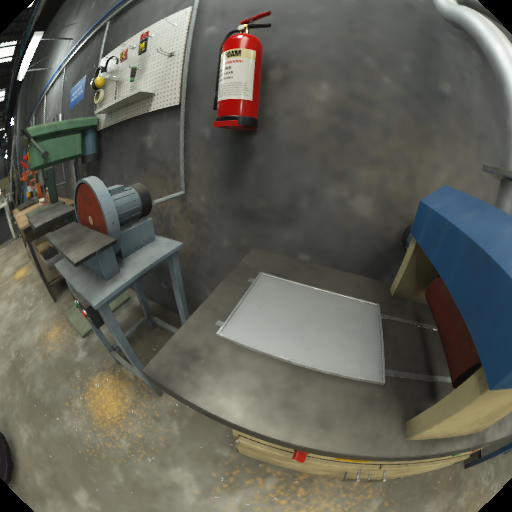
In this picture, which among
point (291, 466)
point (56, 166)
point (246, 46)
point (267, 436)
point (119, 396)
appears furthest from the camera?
point (56, 166)

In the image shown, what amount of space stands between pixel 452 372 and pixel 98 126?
205.9 cm

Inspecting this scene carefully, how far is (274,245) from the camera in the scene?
2.985 ft

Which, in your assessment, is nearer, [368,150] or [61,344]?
[368,150]

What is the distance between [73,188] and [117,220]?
99.4 centimetres

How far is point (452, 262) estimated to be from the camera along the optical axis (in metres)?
0.247

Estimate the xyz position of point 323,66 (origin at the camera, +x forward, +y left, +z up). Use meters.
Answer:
(0.481, -0.244, 0.684)

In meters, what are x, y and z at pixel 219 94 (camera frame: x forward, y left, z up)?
(0.532, 0.124, 0.547)

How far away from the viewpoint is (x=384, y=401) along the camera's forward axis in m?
0.261

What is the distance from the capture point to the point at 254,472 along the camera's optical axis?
0.602m

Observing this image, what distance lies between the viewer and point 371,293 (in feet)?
1.795

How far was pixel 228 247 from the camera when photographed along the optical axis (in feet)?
3.330

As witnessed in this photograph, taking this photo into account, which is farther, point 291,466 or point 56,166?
point 56,166

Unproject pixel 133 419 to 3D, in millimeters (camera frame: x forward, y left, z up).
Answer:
(750, 703, -938)

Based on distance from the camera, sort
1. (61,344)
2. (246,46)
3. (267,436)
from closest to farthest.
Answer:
1. (267,436)
2. (246,46)
3. (61,344)

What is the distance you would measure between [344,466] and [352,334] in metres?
0.400

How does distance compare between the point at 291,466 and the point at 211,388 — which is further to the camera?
the point at 291,466

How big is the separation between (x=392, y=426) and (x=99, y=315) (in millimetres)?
882

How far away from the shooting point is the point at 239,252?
1.003 meters

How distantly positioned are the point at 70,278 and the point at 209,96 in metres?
0.953

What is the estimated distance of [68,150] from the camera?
80.9cm

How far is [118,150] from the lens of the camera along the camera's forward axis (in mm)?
1010

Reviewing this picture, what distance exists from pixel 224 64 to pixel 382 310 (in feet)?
3.007
